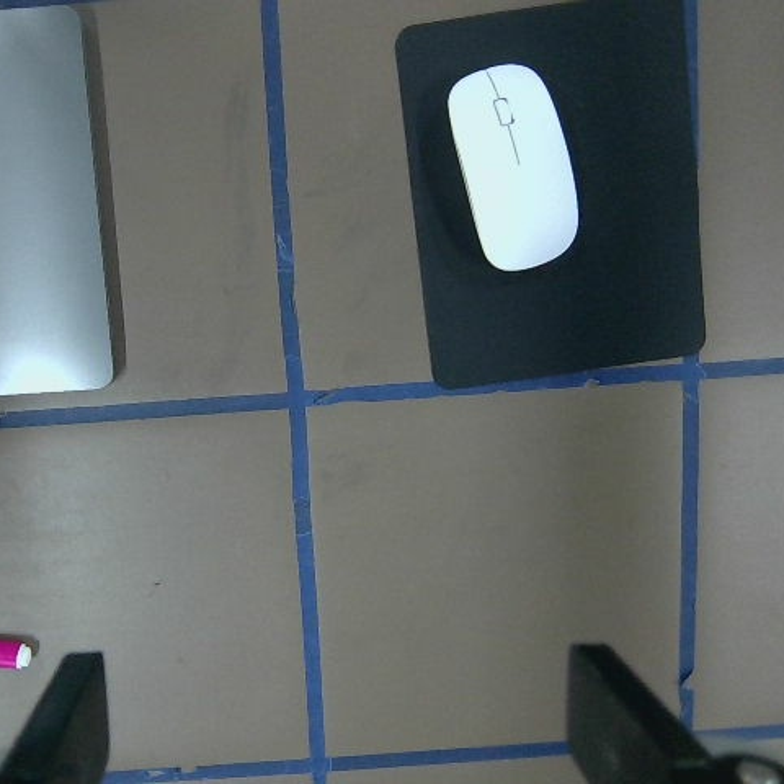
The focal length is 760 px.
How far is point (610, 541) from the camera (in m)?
0.470
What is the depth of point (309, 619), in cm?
47.5
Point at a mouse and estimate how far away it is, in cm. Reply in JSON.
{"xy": [513, 165], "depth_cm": 41.2}
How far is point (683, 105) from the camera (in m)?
0.433
